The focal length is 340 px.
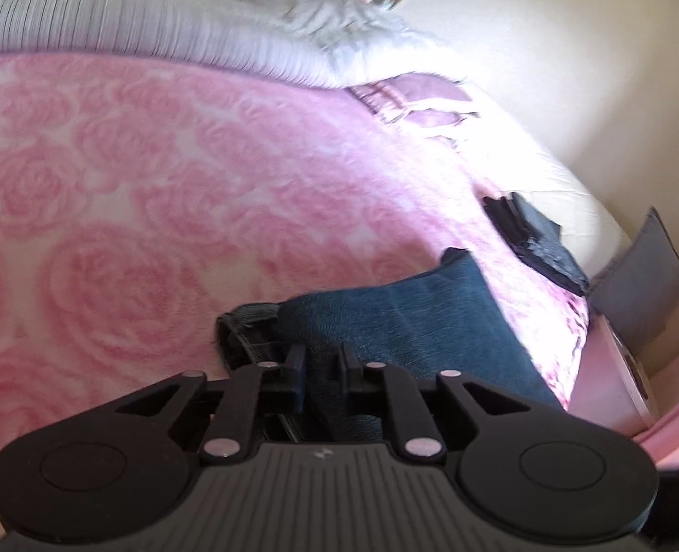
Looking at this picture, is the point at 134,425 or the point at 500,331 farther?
the point at 500,331

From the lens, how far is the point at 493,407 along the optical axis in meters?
0.08

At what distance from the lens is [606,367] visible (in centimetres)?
75.5

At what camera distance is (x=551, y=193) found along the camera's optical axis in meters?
0.92

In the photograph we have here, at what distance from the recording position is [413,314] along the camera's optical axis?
0.27 metres

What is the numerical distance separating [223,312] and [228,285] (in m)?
0.03

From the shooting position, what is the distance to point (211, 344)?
21.2 cm

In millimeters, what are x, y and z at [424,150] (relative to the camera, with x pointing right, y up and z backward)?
(240, 350, -899)

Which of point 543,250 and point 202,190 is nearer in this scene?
point 202,190

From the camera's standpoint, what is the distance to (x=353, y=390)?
0.10 meters

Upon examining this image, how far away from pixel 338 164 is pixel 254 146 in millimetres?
152

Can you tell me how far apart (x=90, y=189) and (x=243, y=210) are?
0.15 metres

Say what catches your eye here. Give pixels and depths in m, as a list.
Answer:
- pink rose-patterned fleece blanket (146, 193): 0.268 m

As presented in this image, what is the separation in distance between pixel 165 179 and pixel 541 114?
1338mm

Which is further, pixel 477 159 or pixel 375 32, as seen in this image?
pixel 477 159

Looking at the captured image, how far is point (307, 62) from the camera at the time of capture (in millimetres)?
682

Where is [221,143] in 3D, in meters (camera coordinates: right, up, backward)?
(-0.148, 0.166, -0.391)

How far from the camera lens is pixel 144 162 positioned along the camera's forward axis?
29.4 centimetres
